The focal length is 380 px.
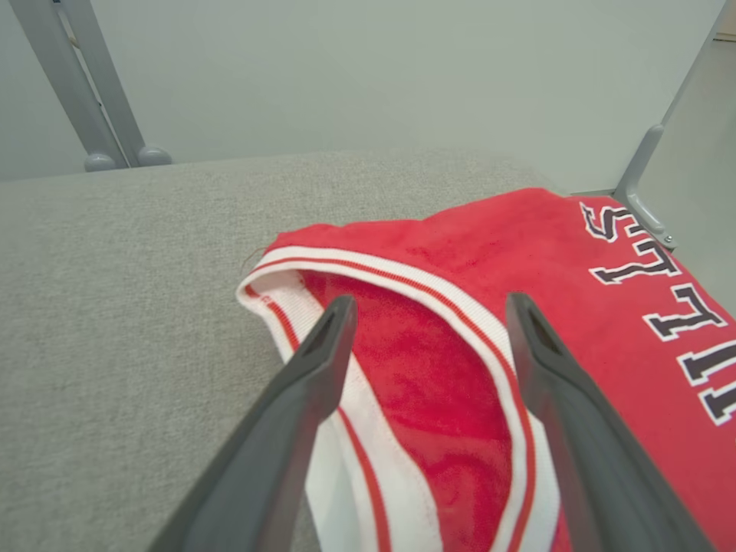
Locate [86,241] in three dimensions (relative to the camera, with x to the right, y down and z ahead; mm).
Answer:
(-168, -21, 244)

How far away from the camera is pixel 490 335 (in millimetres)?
130

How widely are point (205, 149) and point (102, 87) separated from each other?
0.449 feet

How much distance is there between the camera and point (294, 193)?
0.945 ft

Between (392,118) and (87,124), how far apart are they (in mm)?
423

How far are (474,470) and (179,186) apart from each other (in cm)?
27.7

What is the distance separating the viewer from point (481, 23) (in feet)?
1.759

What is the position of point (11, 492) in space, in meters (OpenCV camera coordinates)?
(-0.130, 0.079, 0.147)

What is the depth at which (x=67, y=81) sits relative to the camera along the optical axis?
0.496 m

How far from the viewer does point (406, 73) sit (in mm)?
567

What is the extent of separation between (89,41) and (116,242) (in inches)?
15.42

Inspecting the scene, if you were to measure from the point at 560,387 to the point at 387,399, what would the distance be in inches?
2.94

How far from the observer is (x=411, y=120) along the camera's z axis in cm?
62.0

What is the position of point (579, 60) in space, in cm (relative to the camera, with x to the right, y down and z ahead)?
(36.5, -37.4, 60.3)

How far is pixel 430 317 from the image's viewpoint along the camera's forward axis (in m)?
0.143

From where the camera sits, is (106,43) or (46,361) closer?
(46,361)

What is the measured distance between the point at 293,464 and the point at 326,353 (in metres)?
0.024

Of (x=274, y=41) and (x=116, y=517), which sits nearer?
(x=116, y=517)

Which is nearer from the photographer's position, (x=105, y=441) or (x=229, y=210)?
(x=105, y=441)

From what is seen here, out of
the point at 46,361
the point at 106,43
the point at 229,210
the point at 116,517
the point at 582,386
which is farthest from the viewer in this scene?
the point at 106,43

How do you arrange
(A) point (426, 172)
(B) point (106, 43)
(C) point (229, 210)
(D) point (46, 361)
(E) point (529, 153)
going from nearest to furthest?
1. (D) point (46, 361)
2. (C) point (229, 210)
3. (A) point (426, 172)
4. (B) point (106, 43)
5. (E) point (529, 153)

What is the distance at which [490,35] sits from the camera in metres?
0.551

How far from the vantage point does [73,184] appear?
0.974 feet
